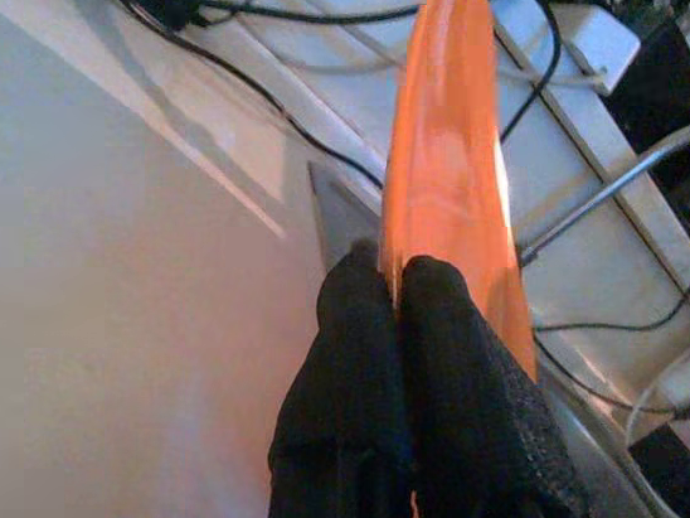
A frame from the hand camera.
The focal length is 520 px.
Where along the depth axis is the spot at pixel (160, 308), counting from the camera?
17.5 centimetres
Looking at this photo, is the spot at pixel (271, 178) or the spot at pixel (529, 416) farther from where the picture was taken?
the spot at pixel (271, 178)
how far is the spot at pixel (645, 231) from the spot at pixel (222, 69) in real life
52.1 centimetres
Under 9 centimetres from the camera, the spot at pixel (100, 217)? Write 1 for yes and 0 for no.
0
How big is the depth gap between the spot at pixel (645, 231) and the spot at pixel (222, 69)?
17.8 centimetres
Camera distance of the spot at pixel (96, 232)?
17.6 centimetres
